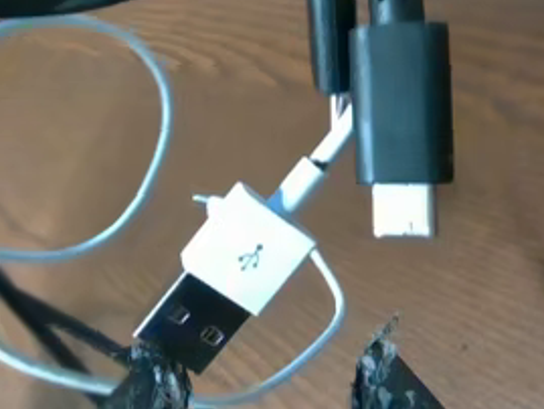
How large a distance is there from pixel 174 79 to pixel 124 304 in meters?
0.196

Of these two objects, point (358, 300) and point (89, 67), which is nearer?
point (358, 300)

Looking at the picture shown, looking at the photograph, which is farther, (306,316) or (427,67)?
(306,316)

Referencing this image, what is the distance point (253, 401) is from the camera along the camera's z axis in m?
0.352

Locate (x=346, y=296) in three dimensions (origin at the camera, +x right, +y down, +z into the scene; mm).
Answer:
(38, 46, 339)

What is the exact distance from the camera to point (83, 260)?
0.529 m

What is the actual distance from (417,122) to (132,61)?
55.3 cm

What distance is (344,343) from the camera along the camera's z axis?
32.8cm

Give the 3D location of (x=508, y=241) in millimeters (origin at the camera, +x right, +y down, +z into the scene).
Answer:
(103, 16, 291)

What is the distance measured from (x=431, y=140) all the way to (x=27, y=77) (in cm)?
78.7

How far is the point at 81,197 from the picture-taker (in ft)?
1.884

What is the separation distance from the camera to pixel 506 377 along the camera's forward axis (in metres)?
0.270

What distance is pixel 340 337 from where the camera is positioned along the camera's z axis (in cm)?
33.2

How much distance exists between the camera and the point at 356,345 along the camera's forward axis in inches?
12.72

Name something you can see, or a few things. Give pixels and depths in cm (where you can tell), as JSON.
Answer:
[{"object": "white USB plug", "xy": [243, 256]}, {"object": "black plug", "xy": [401, 110], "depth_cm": 10.4}]

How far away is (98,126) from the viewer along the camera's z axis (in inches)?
23.98

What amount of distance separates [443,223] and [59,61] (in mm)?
572

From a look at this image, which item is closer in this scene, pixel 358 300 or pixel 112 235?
pixel 358 300
